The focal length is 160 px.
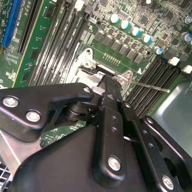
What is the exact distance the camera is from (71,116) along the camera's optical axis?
10.8 cm

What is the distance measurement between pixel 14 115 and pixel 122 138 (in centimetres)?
5.0

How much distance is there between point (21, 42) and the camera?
17.4 cm

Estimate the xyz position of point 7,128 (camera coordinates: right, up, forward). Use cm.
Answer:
(-3.7, -1.4, 6.6)

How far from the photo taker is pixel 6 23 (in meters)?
0.16

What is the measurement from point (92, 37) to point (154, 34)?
0.225 feet

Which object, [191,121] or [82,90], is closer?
[82,90]

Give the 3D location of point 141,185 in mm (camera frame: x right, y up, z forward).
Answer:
(19, -38, 67)

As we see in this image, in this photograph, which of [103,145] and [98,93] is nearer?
[103,145]

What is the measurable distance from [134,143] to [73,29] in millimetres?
136

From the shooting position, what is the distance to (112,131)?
0.264 feet

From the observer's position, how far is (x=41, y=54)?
183 mm

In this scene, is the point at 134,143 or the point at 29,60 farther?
the point at 29,60

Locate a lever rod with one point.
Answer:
(150, 86)

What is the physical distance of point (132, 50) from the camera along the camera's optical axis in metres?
0.18

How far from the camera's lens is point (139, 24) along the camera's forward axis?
0.17m

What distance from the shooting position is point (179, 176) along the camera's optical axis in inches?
3.49

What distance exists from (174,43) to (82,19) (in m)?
0.11
